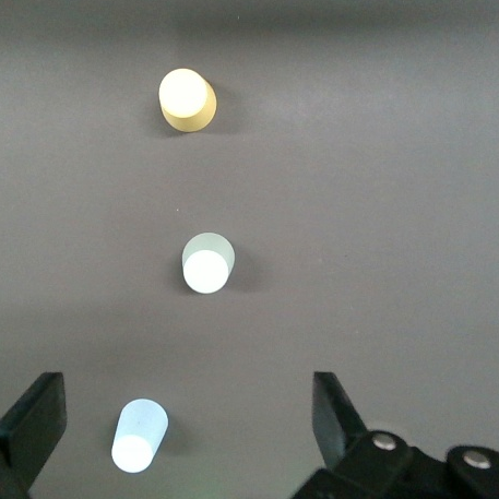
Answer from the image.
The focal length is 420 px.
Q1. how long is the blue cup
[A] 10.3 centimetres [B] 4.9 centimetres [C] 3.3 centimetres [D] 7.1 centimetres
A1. A

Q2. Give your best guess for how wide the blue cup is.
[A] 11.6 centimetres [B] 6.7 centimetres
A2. B

